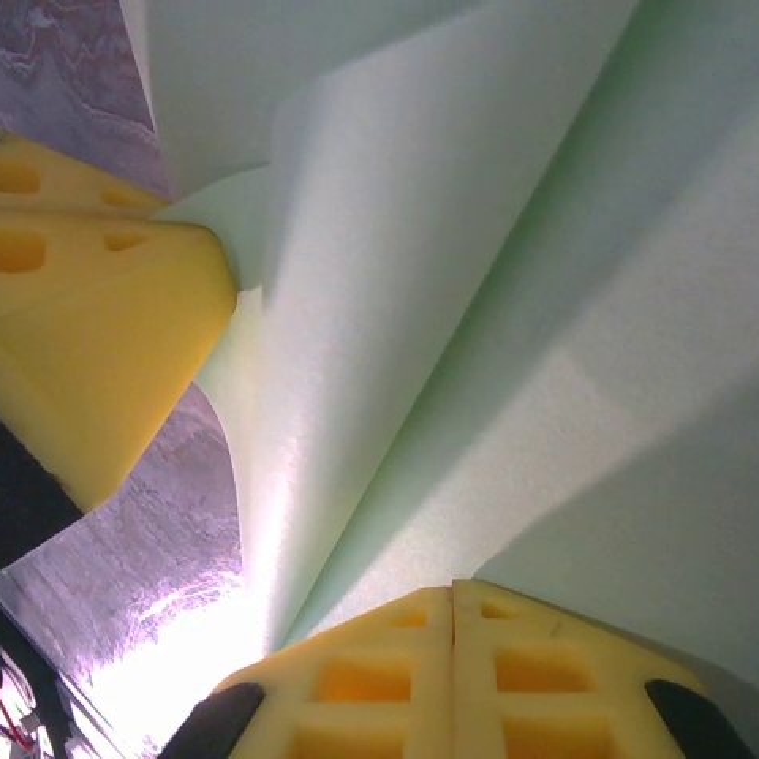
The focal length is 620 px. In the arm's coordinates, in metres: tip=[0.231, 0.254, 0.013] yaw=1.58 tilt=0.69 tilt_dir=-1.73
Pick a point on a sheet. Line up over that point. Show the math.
Sheet: pixel (620, 317)
Where the gripper would land: (461, 608)
Gap right in the picture ≈ 0.022 m
Gap up in the picture ≈ 0.049 m
Picture right, in the arm's axes = (cos(yaw), sin(yaw)) = (cos(1.58), sin(1.58)) = (-0.009, 1.000)
Picture up, in the arm's axes = (-sin(yaw), cos(yaw)) = (-1.000, -0.009)
Move = gap right × picture right + gap up × picture up = 0.022 × (-0.009, 1.000) + 0.049 × (-1.000, -0.009) = (-0.049, 0.022) m
Goal = tip + move = (0.231, 0.254) + (-0.049, 0.022) = (0.182, 0.276) m
Distance to move = √((-0.049)² + 0.022²) = 0.054 m
Already lined up (within 0.02 m)? 0.054 ≥ 0.02, so no
